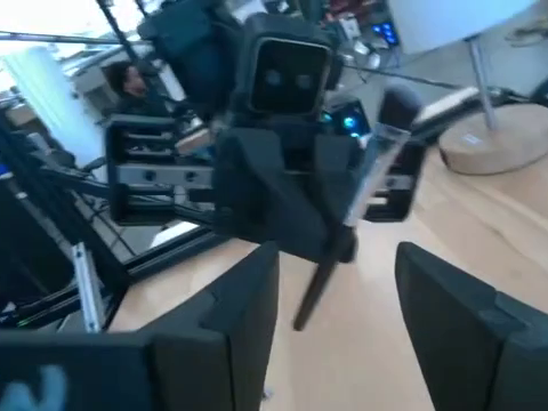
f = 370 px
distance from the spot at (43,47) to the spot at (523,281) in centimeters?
It's about 470.1 centimeters.
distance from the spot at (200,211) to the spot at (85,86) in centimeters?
It's about 451.1 centimeters.
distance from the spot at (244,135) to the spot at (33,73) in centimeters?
It's about 464.7 centimeters.
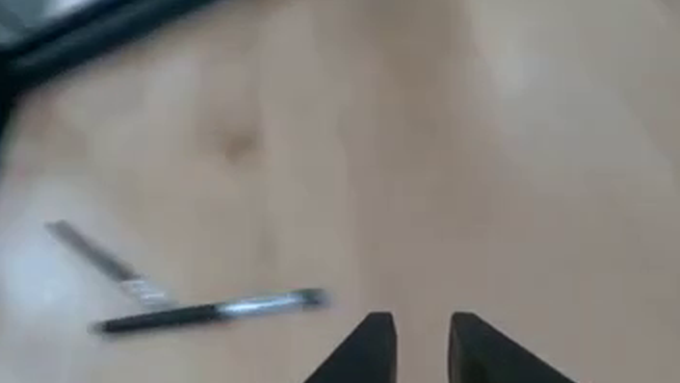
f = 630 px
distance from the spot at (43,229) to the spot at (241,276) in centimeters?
It's about 18.2 centimeters.
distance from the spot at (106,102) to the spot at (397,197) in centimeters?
It's about 29.8 centimeters.
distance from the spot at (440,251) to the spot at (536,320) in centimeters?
It's about 5.9 centimeters.
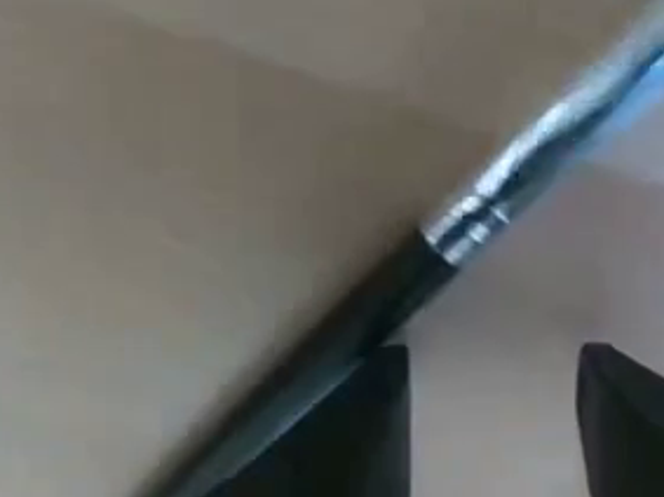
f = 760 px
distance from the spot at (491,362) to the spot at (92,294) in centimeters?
It's about 5.9 centimeters.
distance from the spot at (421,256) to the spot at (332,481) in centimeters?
It's about 4.3 centimeters.
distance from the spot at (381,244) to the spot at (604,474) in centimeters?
It's about 4.1 centimeters.
